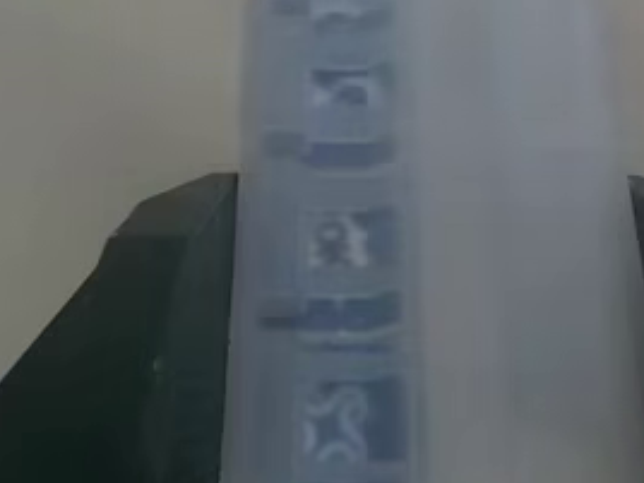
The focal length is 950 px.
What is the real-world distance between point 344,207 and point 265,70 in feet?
0.063

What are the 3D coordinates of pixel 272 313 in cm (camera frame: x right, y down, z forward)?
(-0.5, 0.7, 9.1)

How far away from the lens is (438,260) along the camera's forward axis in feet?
0.301

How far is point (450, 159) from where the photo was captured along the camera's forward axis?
0.096 meters

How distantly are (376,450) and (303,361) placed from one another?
10mm

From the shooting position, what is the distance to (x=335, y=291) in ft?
0.299

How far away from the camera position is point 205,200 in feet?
0.294

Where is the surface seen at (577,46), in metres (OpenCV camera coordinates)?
(0.030, -0.022, 0.107)

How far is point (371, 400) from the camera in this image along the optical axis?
0.285 feet

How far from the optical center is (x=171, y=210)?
0.282 feet

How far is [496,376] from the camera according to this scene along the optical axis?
0.086 metres

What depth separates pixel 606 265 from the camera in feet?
0.294

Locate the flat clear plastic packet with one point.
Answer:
(407, 248)

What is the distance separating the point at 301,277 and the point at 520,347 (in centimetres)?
2.1
